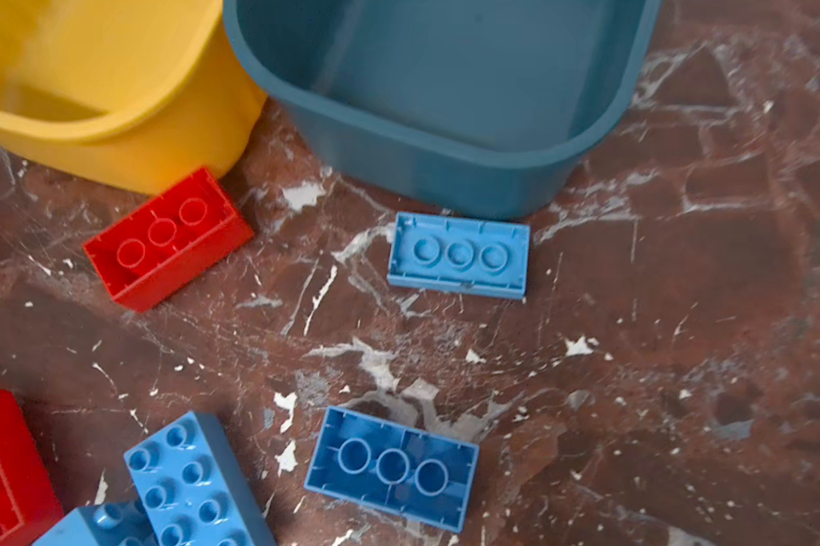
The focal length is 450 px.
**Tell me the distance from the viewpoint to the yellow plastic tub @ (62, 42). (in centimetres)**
25.1 cm

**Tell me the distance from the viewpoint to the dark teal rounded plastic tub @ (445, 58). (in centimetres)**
24.4 cm

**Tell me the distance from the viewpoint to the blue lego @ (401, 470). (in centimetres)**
18.5 cm

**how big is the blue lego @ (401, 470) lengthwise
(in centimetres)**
6.5 cm

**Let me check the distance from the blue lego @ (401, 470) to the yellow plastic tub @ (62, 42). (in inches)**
11.6 in

